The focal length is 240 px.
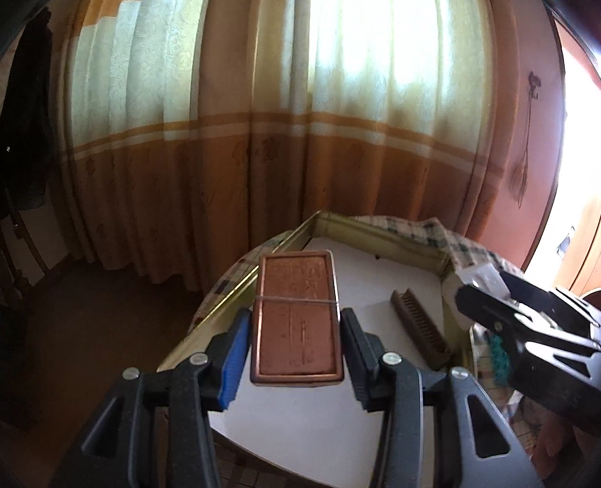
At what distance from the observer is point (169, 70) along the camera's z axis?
1.731 ft

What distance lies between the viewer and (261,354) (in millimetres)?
96

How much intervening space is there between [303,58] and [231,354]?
684 mm

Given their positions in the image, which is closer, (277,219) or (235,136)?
(235,136)

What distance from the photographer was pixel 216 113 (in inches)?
20.78

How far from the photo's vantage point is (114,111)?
0.60m

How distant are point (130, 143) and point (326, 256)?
93.3 cm

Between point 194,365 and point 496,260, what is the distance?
1.665 ft

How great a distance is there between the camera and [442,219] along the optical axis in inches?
26.06

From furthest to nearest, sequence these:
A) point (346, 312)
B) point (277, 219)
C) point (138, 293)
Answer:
point (138, 293), point (277, 219), point (346, 312)

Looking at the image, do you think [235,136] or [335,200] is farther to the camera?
[335,200]

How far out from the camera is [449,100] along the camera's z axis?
53.3 centimetres

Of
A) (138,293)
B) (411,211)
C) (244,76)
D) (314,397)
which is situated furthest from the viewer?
(138,293)

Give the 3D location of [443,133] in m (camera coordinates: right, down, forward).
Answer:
(0.445, -0.350, 0.579)

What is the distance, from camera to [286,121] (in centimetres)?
60.4

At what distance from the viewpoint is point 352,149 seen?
2.038 ft

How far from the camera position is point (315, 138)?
0.60m

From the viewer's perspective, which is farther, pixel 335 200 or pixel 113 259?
pixel 113 259

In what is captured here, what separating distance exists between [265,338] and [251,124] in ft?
2.16

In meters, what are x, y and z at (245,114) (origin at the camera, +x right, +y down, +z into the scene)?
(-0.153, -0.369, 0.588)

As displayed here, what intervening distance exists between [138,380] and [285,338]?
0.07m

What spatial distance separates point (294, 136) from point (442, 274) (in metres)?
0.52

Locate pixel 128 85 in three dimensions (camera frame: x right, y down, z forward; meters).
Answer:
(-0.624, -0.601, 0.546)
